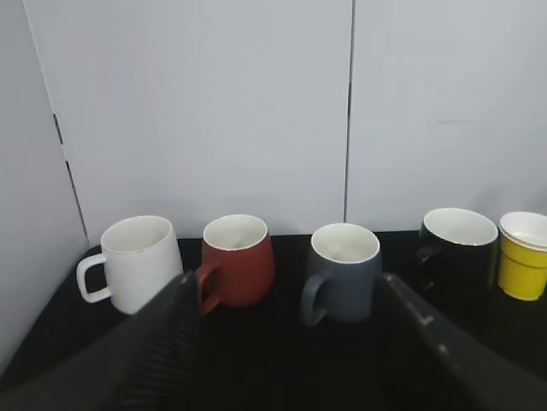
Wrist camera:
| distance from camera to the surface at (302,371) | 16.8in |
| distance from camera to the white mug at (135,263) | 19.5in |
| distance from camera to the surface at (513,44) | 22.7in |
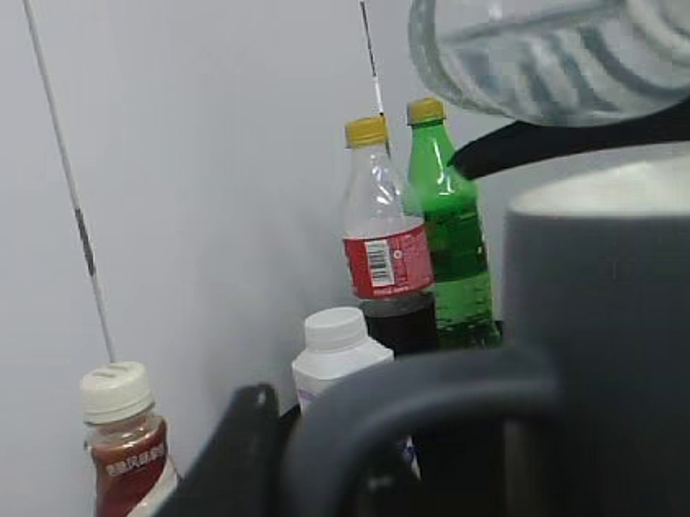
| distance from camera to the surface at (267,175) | 27.3in |
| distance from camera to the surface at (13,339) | 19.1in |
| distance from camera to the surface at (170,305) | 23.3in |
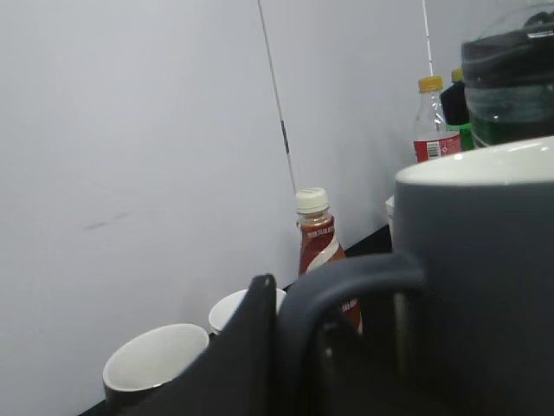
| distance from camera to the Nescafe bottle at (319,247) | 15.8in |
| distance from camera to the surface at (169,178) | 19.0in |
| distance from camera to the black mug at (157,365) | 14.2in |
